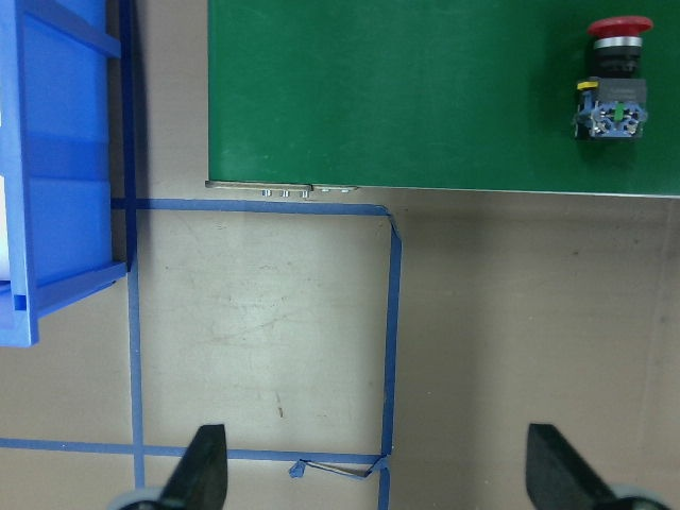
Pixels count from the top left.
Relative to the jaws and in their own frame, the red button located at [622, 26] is 16.9 centimeters to the right, 18.9 centimeters up and 18.4 centimeters forward.
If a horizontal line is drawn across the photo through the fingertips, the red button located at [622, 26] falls above it.
